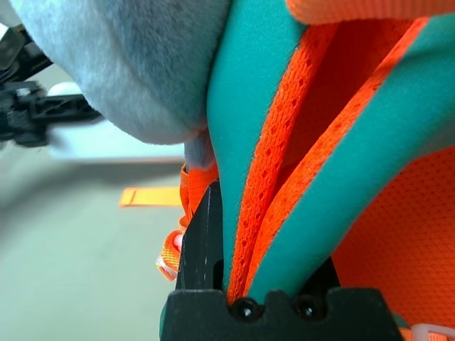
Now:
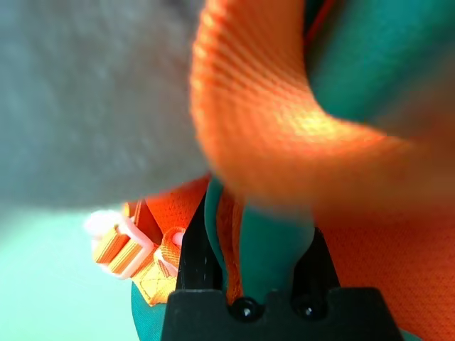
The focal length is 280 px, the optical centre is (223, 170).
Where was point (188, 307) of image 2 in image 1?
on the gripper
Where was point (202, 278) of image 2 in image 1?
on the gripper
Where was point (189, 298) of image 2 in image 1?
on the gripper
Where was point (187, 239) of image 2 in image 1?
on the gripper
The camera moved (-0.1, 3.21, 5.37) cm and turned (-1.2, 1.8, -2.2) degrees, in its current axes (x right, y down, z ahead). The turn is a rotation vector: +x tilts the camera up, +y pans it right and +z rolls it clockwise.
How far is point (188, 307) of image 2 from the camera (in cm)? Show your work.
Match in image 1: it moves with the camera, so can't triangulate
Estimated depth ~ 6.3 cm
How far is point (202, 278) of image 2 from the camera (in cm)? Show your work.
Match in image 1: it moves with the camera, so can't triangulate
Estimated depth ~ 7.4 cm
